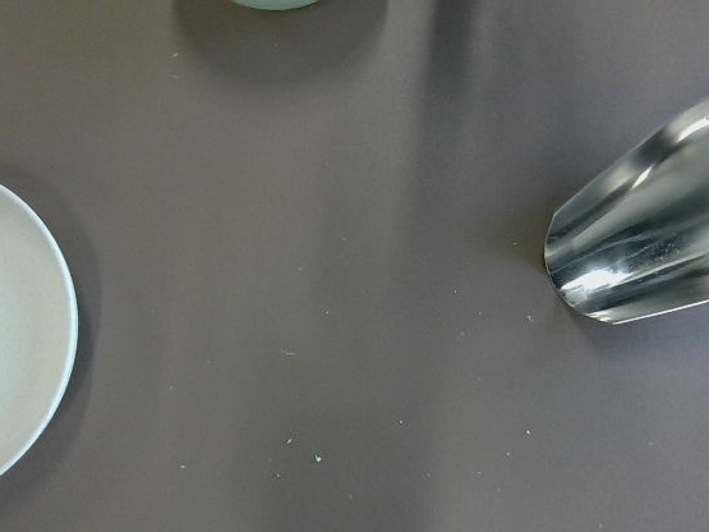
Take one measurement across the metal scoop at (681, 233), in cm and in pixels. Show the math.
Real size ≈ 9.5 cm
Endpoints: (655, 132), (699, 303)
Apparent size = √((699 - 655)² + (303 - 132)²) = 177 px
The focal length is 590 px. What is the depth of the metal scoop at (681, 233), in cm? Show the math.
Distance = focal length · real size / apparent size = 590 · 9.5 / 177 = 31.7 cm
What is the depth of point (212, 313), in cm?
35.0
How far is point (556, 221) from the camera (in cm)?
32.8
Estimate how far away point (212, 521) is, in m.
0.34
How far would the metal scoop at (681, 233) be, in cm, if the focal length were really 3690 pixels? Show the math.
Distance = focal length · real size / apparent size = 3690 · 9.5 / 177 = 198.1 cm
